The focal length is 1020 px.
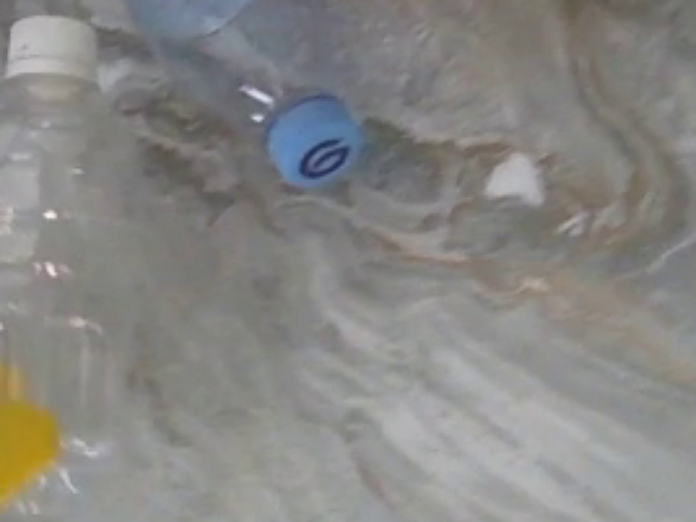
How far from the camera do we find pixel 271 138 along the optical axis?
1.161 ft

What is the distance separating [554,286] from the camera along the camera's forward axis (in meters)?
0.331

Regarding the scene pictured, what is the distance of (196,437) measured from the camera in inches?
15.63

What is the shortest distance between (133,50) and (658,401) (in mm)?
287

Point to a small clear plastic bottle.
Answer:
(32, 248)

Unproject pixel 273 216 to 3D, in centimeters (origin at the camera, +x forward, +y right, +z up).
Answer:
(40.0, -3.0, 1.8)

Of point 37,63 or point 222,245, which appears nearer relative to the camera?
point 37,63

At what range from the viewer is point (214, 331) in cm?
40.4

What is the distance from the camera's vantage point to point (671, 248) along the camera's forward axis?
31.4 cm

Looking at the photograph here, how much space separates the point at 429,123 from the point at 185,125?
0.122m

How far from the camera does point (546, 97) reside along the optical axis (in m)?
0.347

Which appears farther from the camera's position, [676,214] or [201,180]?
[201,180]

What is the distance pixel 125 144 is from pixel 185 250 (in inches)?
2.70

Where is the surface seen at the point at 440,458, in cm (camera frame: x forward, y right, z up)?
(34.0, 3.0, -6.4)

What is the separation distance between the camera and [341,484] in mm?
358

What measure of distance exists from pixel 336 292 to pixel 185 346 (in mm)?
73

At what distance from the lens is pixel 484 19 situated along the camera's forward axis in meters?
0.367

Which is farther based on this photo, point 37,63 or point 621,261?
point 37,63
